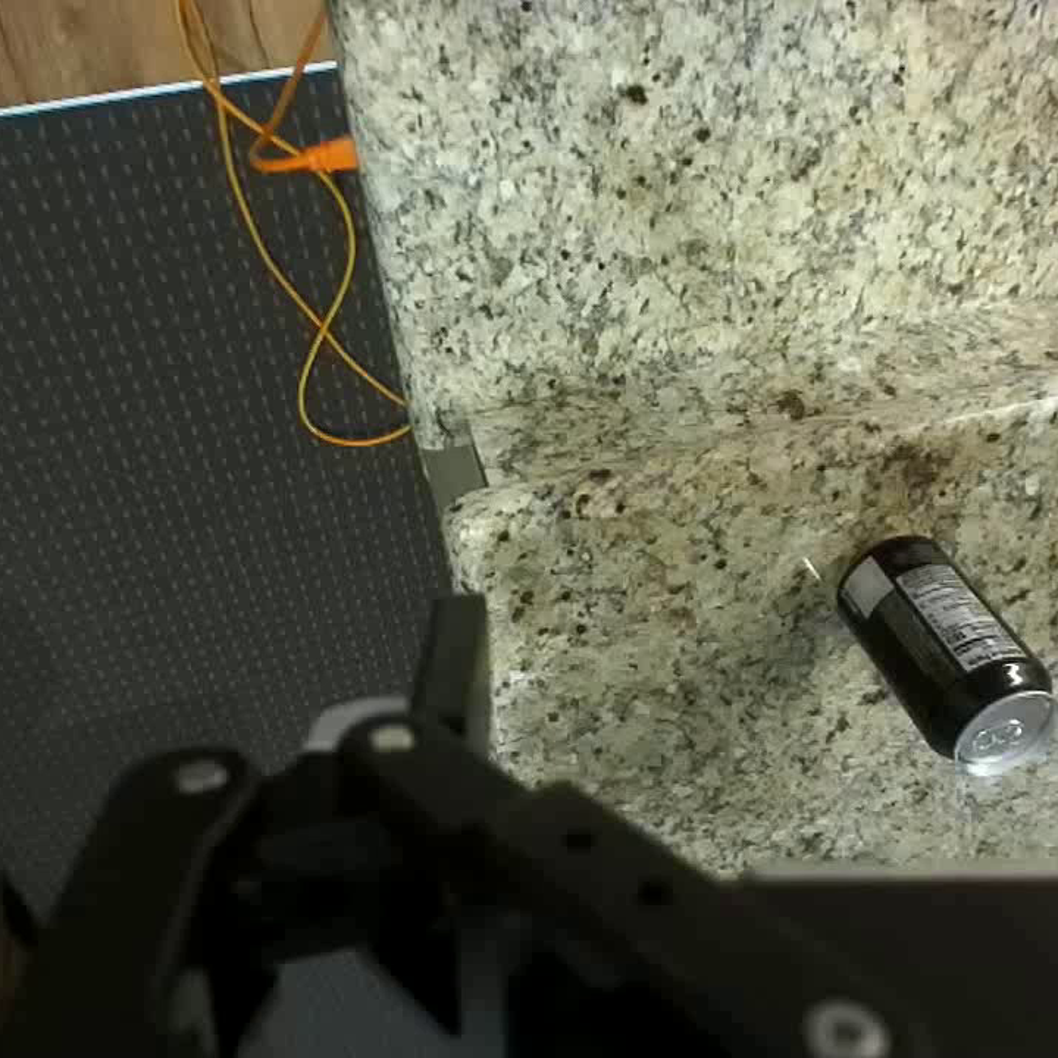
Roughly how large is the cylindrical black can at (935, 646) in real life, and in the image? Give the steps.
Physical size: about 12.5 cm
Endpoints: (860, 559), (1028, 753)
Size in the image = sqrt((1028 - 860)^2 + (753 - 559)^2) = 257 px
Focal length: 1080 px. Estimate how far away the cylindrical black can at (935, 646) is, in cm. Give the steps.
Distance = focal length * physical size / size in the image = 1080 * 12.5 / 257 = 52.5 cm
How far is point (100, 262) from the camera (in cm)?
128.3
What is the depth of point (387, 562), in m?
1.647
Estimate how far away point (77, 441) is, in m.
1.403
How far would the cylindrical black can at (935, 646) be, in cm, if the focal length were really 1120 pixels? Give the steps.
Distance = focal length * physical size / size in the image = 1120 * 12.5 / 257 = 54.5 cm
